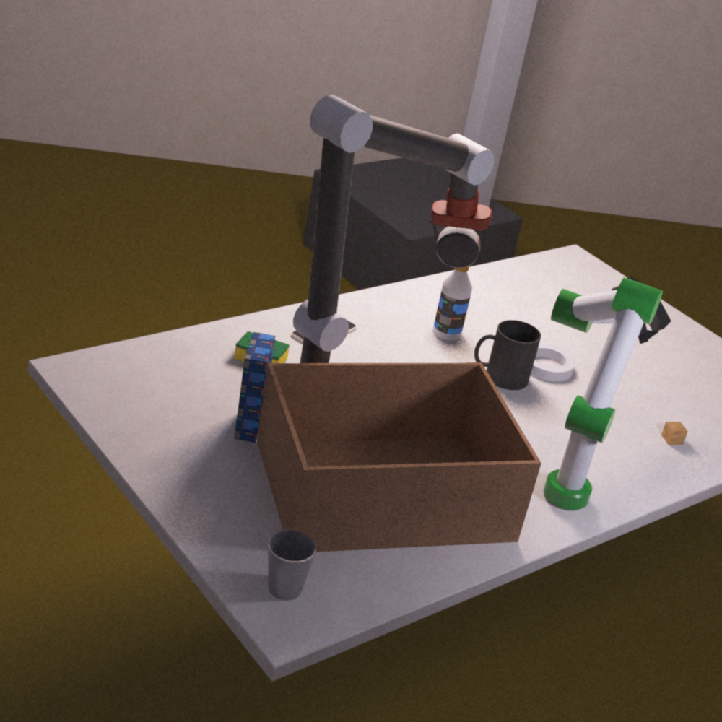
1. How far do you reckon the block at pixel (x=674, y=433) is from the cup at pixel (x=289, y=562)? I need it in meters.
roughly 0.94 m
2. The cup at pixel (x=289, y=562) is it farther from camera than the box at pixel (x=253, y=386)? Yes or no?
no
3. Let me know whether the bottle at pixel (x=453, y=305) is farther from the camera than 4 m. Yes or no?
no
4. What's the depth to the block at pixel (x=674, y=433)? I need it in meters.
It's 2.39 m away.
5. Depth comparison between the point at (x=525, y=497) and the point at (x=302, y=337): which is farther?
The point at (x=302, y=337) is farther.
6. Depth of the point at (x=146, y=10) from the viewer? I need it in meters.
4.60 m, roughly.
